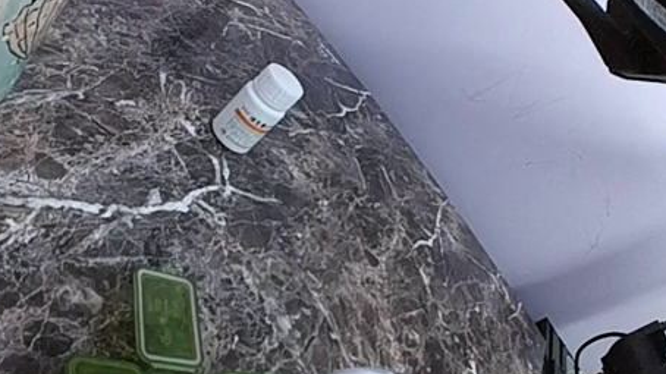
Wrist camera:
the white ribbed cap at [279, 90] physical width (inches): 1.1
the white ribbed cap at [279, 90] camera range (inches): 11.6
